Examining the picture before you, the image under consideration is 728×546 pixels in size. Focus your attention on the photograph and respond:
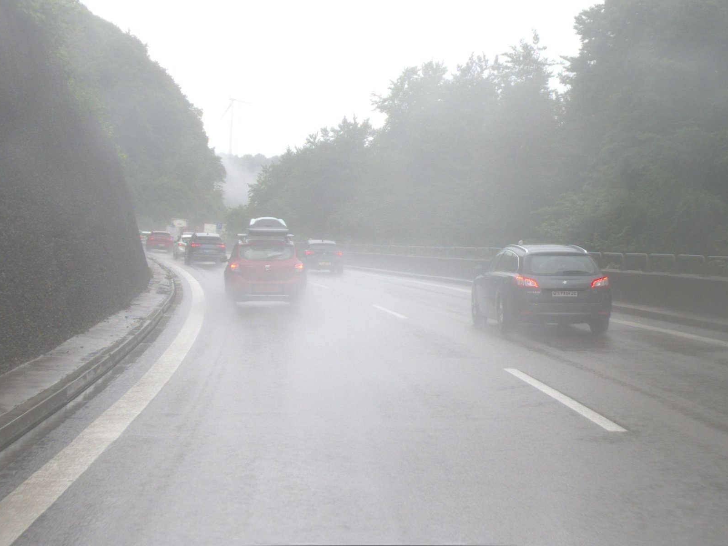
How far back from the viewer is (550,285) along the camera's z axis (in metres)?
24.0

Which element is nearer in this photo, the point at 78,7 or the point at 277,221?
the point at 78,7

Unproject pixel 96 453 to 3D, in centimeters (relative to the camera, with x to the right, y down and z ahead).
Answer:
(-187, 125, 1092)

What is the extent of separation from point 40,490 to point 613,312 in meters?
15.8

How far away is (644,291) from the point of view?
942 inches

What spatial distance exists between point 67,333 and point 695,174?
4330 centimetres

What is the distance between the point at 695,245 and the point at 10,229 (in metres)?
41.0

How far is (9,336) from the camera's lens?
52.2 ft

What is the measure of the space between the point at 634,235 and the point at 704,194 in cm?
458

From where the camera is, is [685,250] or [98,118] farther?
[685,250]

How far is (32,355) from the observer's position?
16.6 metres

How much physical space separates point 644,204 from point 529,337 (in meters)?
33.5

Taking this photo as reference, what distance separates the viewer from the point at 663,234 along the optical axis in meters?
55.9

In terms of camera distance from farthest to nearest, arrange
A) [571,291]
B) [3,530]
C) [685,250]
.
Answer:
[685,250] > [571,291] > [3,530]

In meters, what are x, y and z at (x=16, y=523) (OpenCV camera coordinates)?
(-1.87, 1.34, 8.39)

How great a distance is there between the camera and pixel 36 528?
8.28 m

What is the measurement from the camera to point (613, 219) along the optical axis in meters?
58.7

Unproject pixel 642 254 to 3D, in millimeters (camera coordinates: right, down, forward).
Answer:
(9962, -656, 55788)

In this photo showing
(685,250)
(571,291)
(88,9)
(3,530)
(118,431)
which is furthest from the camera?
(685,250)

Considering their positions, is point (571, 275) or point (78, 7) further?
point (78, 7)

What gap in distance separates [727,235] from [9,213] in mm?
40363

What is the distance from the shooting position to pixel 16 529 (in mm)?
8338

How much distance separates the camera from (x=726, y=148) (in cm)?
5623
